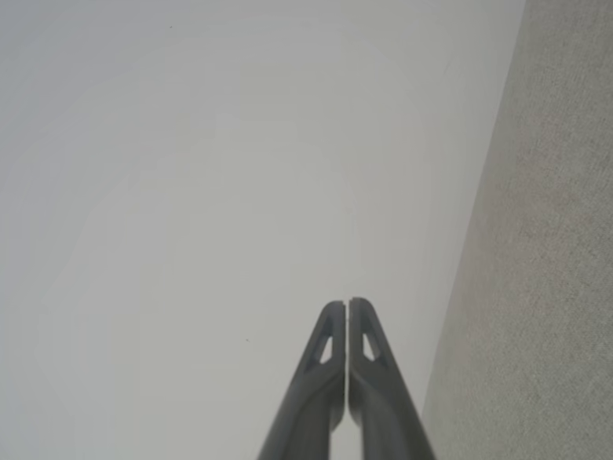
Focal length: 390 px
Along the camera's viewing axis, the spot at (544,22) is 26.0 cm out.
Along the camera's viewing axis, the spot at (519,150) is 28.5 cm out.
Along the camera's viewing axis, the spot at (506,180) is 30.5 cm out.
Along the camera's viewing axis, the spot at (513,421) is 26.5 cm out.
